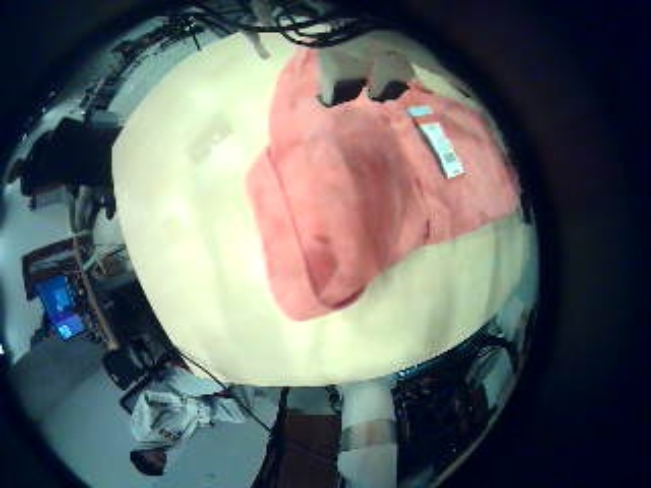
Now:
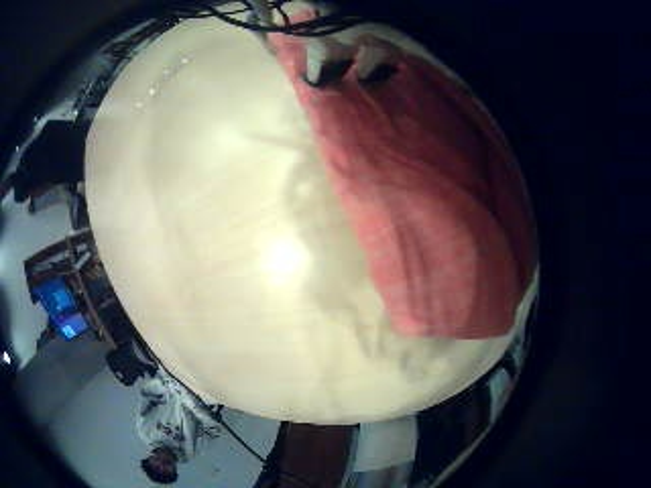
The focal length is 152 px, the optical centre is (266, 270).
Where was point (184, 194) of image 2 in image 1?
[239, 224]
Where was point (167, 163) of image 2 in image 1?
[228, 205]
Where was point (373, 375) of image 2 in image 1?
[338, 323]
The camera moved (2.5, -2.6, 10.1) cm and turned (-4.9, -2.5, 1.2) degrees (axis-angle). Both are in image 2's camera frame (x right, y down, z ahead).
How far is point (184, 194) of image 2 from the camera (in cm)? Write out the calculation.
Match in image 1: (239, 224)
Lens distortion: too large to triangulate
Depth ≈ 8.3 cm
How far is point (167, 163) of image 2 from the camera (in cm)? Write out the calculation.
Match in image 1: (228, 205)
Lens distortion: too large to triangulate
Depth ≈ 7.9 cm
